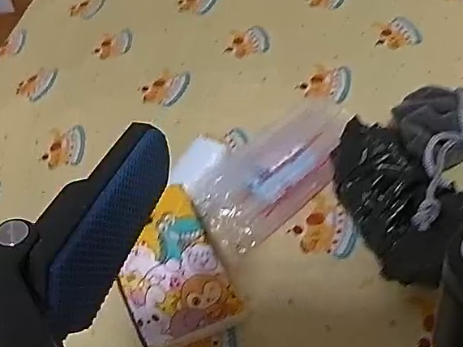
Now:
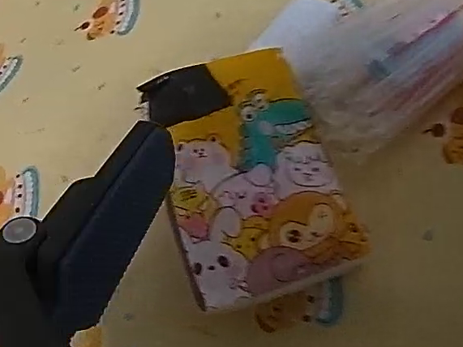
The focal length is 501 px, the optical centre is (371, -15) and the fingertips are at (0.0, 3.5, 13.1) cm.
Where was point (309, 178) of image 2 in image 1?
[203, 265]
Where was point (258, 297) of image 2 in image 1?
[178, 339]
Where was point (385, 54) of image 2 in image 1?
[257, 179]
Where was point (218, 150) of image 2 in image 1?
[146, 250]
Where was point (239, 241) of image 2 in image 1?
[164, 305]
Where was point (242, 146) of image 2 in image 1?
[161, 247]
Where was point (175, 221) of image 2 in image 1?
[124, 294]
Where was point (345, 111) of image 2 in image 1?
[230, 220]
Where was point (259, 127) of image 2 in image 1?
[170, 235]
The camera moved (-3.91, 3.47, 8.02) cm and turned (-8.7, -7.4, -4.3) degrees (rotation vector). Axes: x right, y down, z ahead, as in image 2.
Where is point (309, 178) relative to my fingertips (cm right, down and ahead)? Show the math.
In image 1: (203, 265)
Lens distortion: too large to triangulate
Depth by eye ≈ 13.2 cm
Right of the camera ≈ -1.7 cm
Down from the camera ≈ 5.4 cm
From the fingertips = (right, down, depth) − fingertips = (-1.7, 5.4, 13.2) − (0.0, 3.5, 13.1) = (-1.7, 1.9, 0.1) cm
Is that point where the fingertips would close? no
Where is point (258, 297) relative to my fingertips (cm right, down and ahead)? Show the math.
In image 1: (178, 339)
Lens distortion: too large to triangulate
Depth by eye ≈ 11.1 cm
Right of the camera ≈ -3.0 cm
Down from the camera ≈ 8.2 cm
From the fingertips = (right, down, depth) − fingertips = (-3.0, 8.2, 11.1) − (0.0, 3.5, 13.1) = (-3.0, 4.7, -2.0) cm
Is that point where the fingertips would close? no
